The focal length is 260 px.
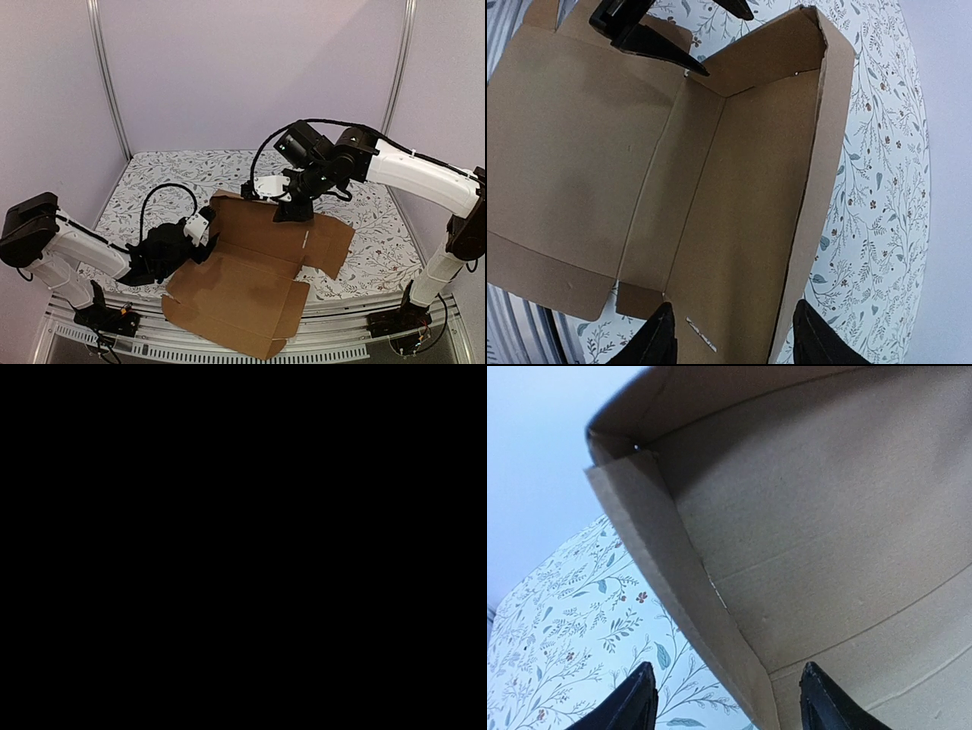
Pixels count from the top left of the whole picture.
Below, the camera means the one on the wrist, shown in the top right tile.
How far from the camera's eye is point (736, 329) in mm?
178

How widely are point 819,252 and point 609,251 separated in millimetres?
288

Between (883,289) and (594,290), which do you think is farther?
(883,289)

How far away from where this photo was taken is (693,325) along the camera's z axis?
221 mm

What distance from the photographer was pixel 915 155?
1.488 feet

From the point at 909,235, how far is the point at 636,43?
1.867 ft

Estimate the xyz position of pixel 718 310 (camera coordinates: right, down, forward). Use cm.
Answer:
(-1.0, 11.1, 20.2)

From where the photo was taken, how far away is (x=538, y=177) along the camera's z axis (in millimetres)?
236

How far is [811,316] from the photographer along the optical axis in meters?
0.077

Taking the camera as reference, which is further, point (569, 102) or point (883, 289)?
point (883, 289)

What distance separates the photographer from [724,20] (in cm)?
31.3

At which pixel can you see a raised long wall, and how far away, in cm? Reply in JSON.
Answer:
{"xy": [821, 151], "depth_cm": 13.1}

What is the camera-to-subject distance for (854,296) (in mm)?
392

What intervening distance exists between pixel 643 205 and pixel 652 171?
0.127 feet

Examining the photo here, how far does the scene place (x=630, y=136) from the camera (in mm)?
274

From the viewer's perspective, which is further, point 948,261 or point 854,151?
point 948,261

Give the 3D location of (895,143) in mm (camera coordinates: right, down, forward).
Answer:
(317, -71, 426)

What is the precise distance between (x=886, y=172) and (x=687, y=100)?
14.37 inches
